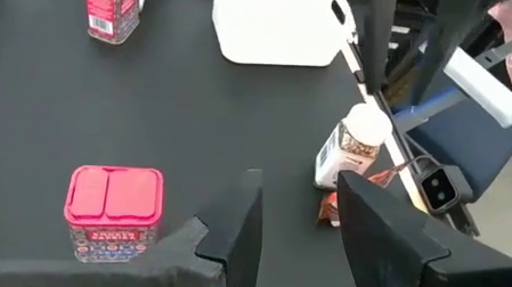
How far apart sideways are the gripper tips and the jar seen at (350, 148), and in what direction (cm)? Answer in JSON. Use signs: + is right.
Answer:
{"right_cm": 7.3}
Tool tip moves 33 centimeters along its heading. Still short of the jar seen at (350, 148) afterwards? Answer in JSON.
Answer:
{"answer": false}
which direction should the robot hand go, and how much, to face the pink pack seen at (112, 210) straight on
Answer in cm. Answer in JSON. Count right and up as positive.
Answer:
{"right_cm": -12.0, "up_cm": -8.9}
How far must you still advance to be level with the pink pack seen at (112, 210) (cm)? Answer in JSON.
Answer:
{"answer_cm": 13.0}
